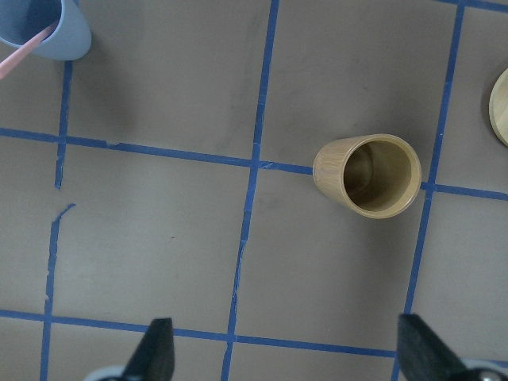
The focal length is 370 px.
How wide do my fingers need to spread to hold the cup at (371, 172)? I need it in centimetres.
About 7.8 cm
